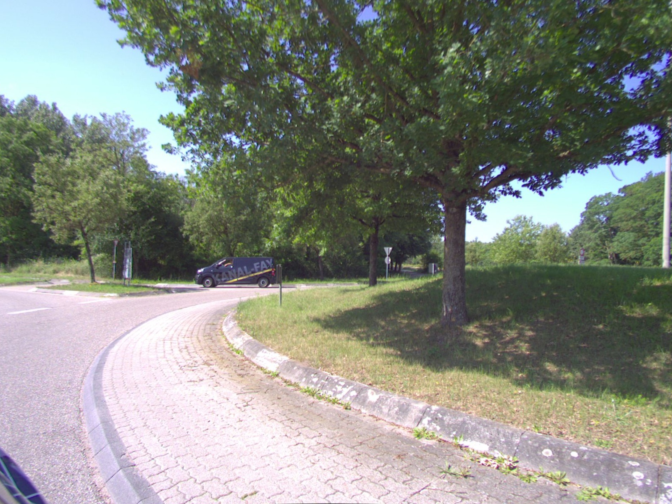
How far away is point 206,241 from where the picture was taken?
30645mm

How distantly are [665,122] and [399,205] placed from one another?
10.1 meters

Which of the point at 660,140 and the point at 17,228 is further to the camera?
the point at 17,228

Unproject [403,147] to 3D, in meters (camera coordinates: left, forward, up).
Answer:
(-0.74, 4.59, 1.11)

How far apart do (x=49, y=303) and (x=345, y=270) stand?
85.5ft

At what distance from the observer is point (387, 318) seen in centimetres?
859

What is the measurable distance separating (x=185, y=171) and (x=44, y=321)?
26743mm

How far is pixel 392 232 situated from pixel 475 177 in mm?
13486

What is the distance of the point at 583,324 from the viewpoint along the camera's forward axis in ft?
19.6

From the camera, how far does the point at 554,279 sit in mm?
9117

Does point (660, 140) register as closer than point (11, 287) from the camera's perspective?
Yes

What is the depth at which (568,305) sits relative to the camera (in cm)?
683

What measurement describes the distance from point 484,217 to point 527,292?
20.4ft

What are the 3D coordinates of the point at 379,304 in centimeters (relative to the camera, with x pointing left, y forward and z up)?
(-101, 982, -120)

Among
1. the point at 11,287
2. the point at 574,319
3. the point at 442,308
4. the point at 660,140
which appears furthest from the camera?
the point at 11,287

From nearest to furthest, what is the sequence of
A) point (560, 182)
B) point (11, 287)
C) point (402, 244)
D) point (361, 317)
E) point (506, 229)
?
point (560, 182) → point (361, 317) → point (11, 287) → point (506, 229) → point (402, 244)

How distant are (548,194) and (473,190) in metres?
1.53

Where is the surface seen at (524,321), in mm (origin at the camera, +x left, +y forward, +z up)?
(-2906, 6509, -1037)

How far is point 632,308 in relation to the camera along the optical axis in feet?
20.9

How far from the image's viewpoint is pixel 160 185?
115 feet

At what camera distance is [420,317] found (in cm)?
802

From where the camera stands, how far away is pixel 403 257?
70.4 meters

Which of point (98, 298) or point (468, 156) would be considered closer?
point (468, 156)
